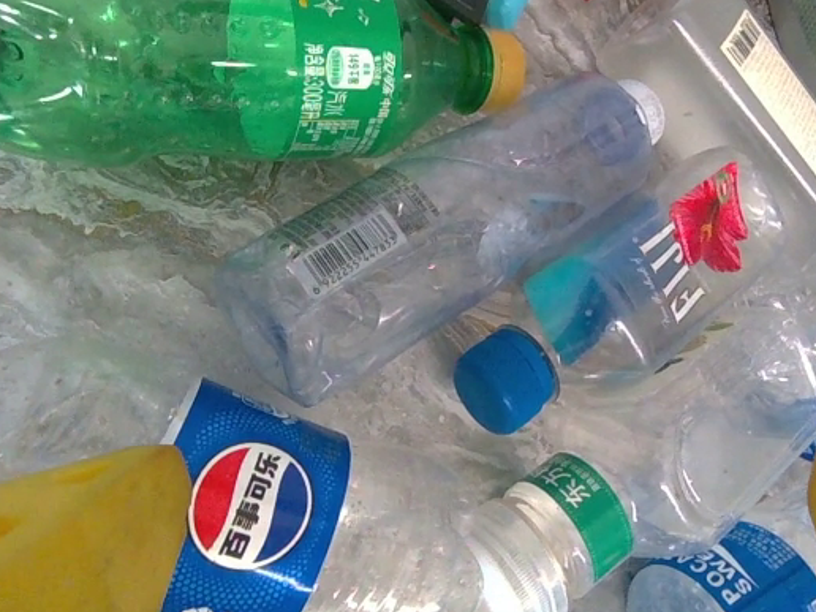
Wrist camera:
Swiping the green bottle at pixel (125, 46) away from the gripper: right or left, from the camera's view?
left

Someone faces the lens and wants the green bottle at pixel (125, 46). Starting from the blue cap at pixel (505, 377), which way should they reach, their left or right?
right

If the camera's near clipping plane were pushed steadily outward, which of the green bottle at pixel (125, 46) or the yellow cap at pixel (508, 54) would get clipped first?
the green bottle

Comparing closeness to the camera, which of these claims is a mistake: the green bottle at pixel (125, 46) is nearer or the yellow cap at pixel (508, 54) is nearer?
the yellow cap is nearer

